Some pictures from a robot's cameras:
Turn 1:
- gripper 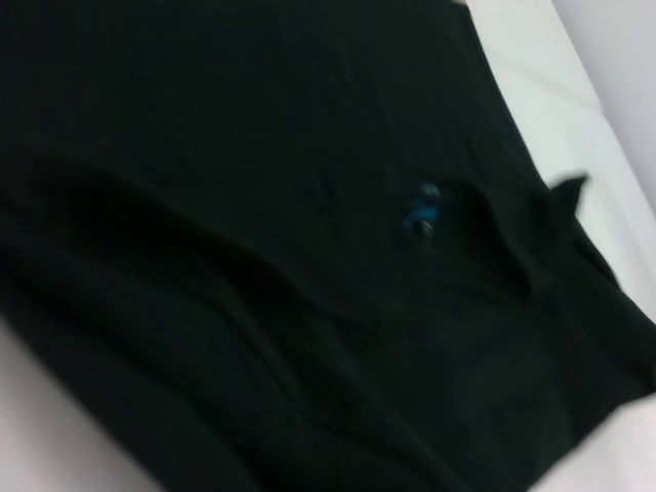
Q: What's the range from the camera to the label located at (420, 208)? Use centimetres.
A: 38.3
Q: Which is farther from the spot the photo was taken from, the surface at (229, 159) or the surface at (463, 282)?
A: surface at (463, 282)
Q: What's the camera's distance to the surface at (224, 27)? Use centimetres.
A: 31.5
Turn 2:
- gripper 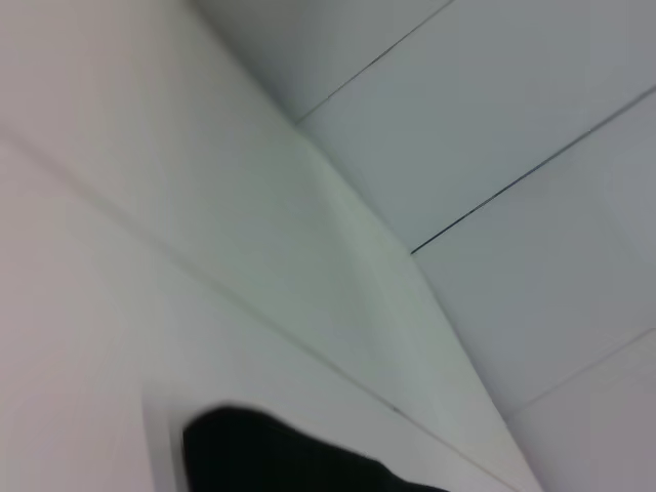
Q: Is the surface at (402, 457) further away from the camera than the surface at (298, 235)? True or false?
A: False
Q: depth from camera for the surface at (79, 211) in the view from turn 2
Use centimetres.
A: 33.0
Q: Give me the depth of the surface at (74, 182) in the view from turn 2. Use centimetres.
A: 34.2
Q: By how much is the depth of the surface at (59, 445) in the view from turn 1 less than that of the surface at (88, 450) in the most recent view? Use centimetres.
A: 5.5
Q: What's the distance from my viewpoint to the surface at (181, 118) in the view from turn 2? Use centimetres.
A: 55.9
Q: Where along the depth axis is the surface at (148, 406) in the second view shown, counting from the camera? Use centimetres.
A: 28.1
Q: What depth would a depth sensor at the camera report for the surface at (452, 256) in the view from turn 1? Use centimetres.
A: 38.6
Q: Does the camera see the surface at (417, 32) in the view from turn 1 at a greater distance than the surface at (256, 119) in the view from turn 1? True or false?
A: True
